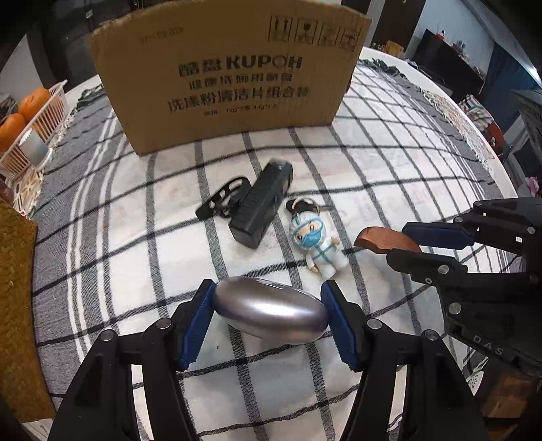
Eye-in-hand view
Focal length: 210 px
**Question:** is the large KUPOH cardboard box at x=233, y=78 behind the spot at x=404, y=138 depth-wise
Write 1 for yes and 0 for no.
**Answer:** 0

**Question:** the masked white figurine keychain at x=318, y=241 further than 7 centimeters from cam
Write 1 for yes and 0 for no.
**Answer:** 1

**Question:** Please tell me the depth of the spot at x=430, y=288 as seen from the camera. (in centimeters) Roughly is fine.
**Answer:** 15 centimeters

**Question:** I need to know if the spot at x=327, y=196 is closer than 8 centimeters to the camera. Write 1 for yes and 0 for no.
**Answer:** 0

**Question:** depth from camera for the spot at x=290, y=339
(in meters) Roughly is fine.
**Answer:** 0.09 meters

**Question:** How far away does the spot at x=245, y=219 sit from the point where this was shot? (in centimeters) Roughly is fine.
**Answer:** 14 centimeters

